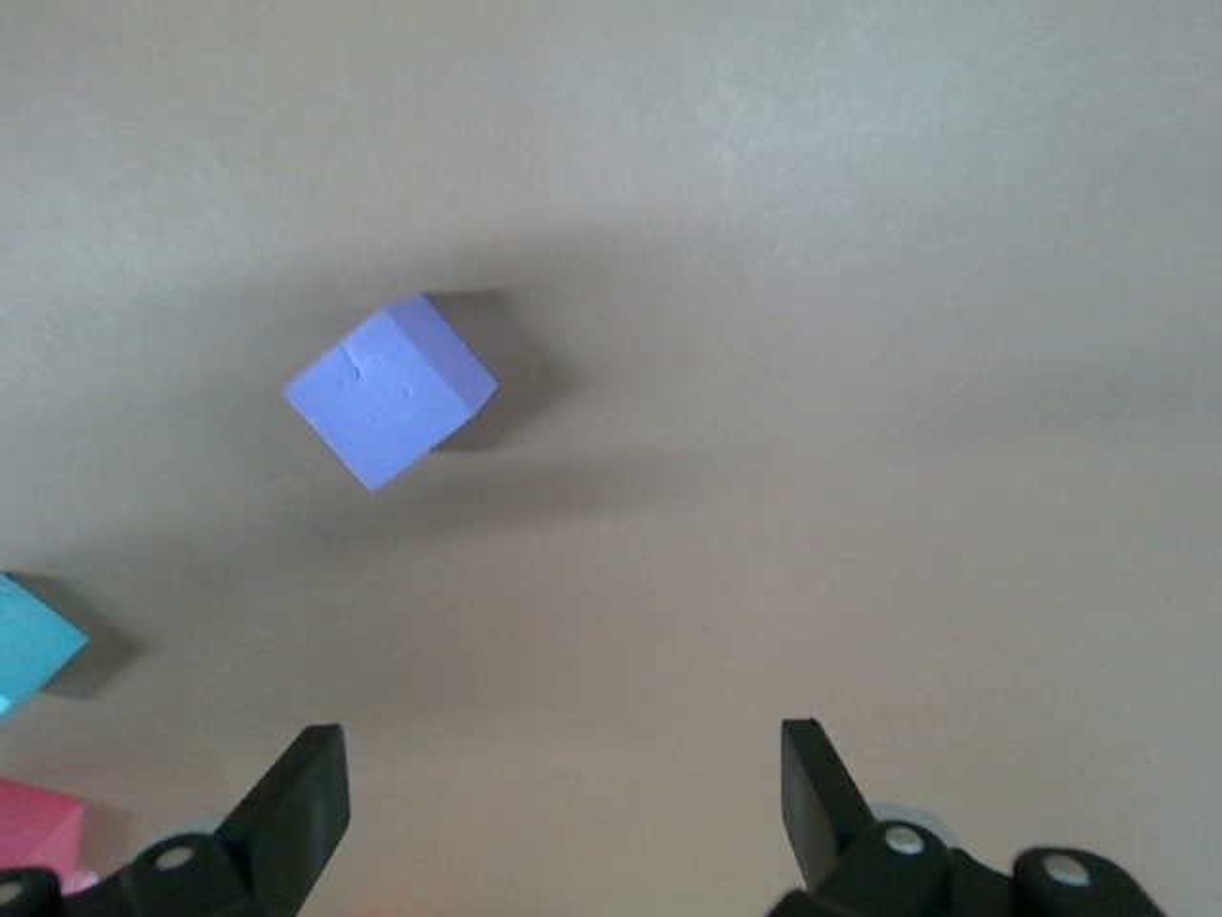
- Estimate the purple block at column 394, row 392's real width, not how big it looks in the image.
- Approximately 75 mm
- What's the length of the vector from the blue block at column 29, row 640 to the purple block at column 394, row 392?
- Approximately 282 mm
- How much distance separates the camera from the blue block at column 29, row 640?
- Approximately 408 mm
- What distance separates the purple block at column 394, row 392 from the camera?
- Approximately 316 mm
